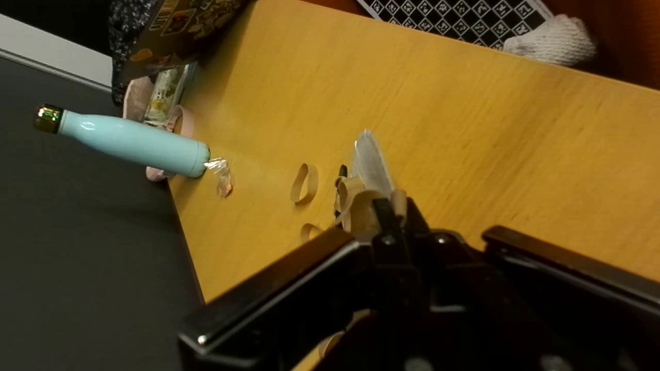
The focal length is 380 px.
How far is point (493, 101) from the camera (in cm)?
28.4
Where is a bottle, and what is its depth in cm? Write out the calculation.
Pixel: (131, 140)
Edges: (116, 156), (127, 119)
Span in the image = √((127 − 116)² + (156 − 119)²) = 39 px
Real span ≈ 6.3 cm
Distance = focal length × real span / span in the image = 380 × 6.3 / 39 = 61.4 cm
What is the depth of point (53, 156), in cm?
78.3
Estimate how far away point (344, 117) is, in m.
0.425
